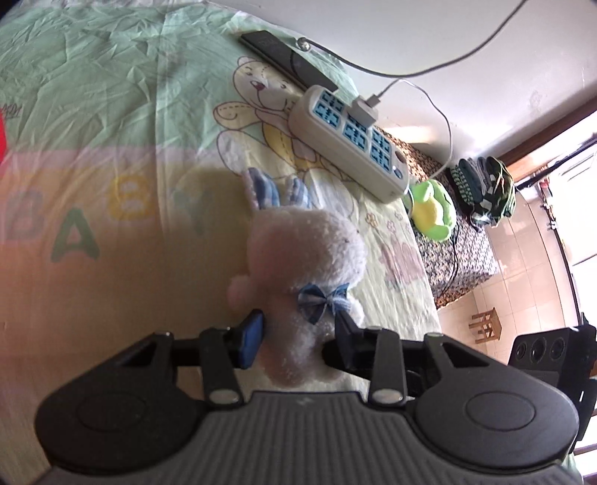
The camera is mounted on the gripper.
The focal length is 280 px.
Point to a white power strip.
x=347, y=138

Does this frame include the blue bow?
yep

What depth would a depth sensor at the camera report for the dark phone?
approximately 0.340 m

